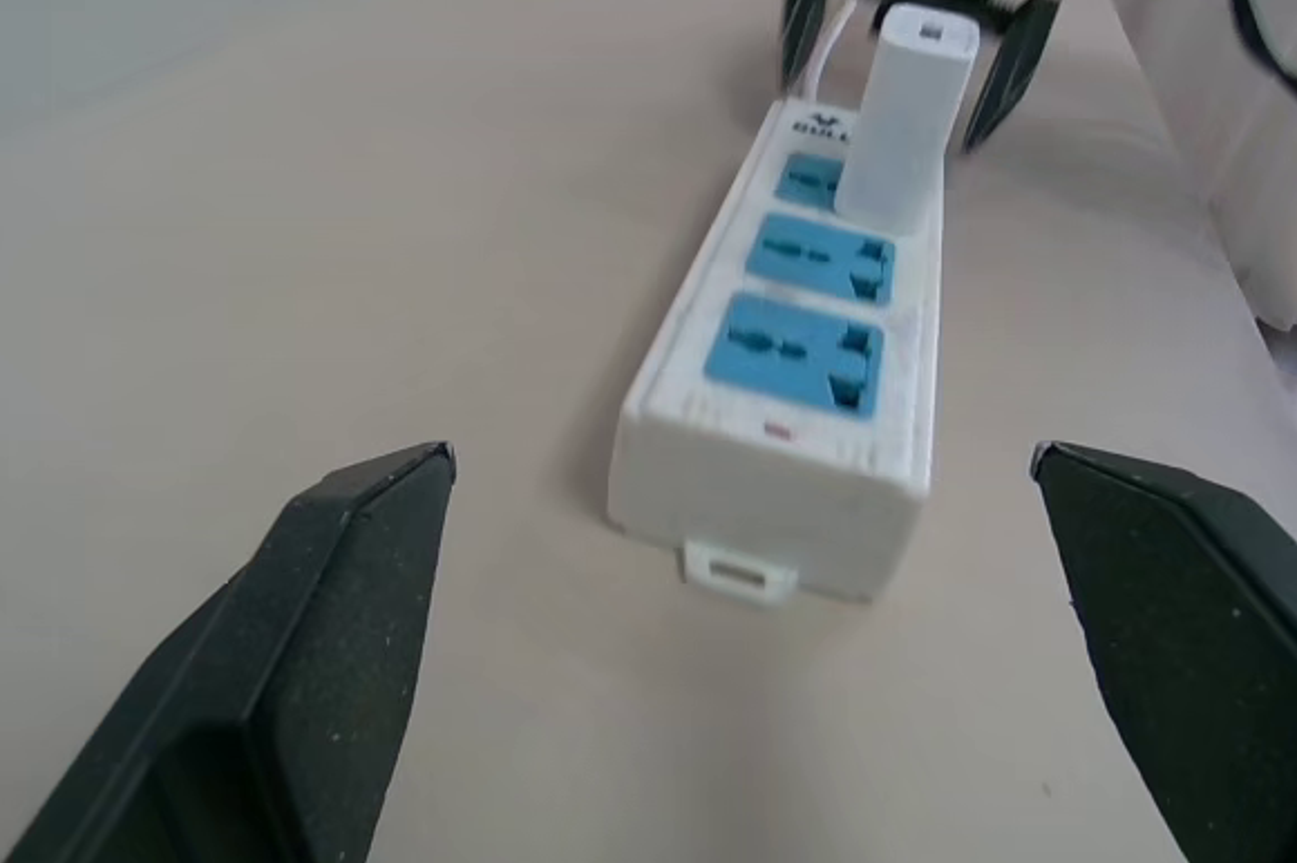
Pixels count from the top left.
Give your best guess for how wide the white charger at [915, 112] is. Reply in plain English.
Around 2.2 centimetres, I'd say.

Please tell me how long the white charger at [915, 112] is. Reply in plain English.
It measures roughly 5.3 centimetres.

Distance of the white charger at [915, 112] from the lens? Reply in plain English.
Looks like 20.3 centimetres.

